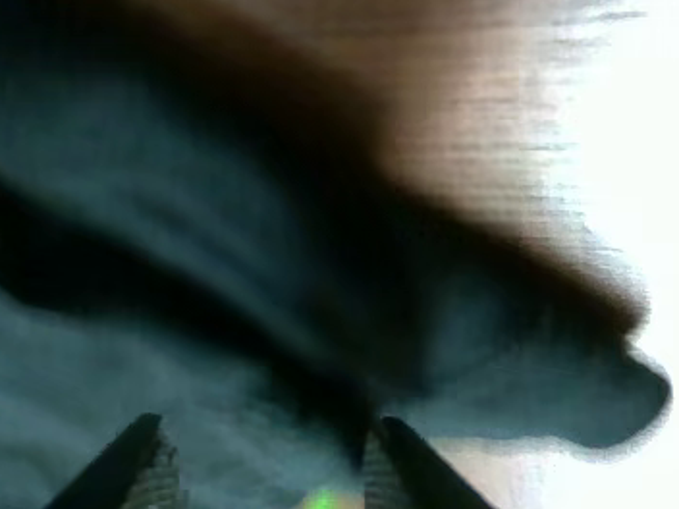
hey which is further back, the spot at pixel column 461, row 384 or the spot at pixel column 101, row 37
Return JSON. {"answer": "spot at pixel column 461, row 384"}
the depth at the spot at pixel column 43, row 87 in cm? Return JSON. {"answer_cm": 6.5}
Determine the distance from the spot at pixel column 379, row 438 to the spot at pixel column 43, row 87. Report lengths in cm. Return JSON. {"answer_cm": 6.3}
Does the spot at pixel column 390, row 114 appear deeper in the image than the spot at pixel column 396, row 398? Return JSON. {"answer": false}
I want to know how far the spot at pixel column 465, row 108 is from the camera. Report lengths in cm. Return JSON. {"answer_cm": 6.1}
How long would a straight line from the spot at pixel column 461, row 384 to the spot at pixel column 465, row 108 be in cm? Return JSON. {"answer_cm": 4.8}
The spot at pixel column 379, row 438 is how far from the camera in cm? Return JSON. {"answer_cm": 9.0}
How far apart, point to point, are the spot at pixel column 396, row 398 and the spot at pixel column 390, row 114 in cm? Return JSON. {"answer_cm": 5.4}
